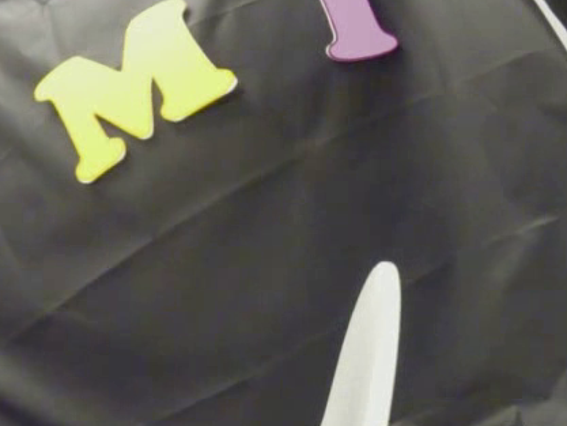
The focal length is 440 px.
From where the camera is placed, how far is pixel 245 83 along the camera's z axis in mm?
882

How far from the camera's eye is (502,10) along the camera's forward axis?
2.464ft

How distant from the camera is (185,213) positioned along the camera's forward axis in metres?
0.91

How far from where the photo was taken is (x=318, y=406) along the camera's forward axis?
946 mm

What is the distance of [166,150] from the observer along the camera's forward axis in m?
0.90

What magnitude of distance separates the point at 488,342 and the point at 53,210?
1.09 m

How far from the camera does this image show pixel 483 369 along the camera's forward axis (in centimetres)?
92.8

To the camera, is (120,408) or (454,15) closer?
(454,15)

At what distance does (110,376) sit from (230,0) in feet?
3.32

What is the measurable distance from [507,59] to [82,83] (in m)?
0.90

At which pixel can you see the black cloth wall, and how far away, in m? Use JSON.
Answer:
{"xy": [263, 260], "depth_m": 0.918}

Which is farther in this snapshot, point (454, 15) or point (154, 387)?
point (154, 387)

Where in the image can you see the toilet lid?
(359, 383)

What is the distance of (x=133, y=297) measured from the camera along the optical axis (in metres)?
0.92

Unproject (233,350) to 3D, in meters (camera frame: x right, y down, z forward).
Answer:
(-0.121, 0.343, 0.935)

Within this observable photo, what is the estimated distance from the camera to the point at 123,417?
0.95 metres

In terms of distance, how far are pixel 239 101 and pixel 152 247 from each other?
38.6 cm

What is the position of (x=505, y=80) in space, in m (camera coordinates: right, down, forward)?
(0.432, -0.344, 0.800)
